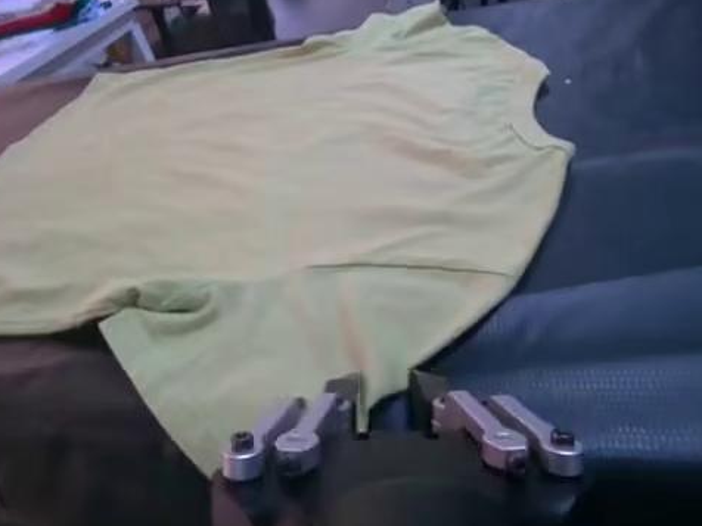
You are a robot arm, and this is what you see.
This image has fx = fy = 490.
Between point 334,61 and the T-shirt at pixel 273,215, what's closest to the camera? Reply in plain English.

The T-shirt at pixel 273,215, it seems.

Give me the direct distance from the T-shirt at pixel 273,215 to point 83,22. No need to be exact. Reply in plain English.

It's about 1035 millimetres.

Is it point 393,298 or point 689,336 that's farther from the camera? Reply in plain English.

Point 393,298 sits farther back.

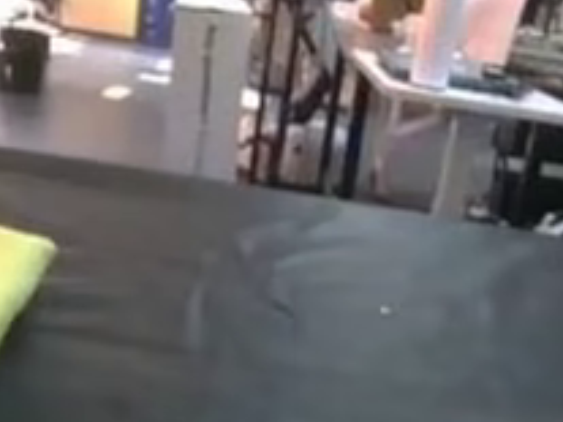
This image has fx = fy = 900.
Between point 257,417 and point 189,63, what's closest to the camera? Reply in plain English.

Point 257,417, it seems.

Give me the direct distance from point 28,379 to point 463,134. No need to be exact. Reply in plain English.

It's about 1306 millimetres.

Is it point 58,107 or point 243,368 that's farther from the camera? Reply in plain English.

Point 58,107 sits farther back.

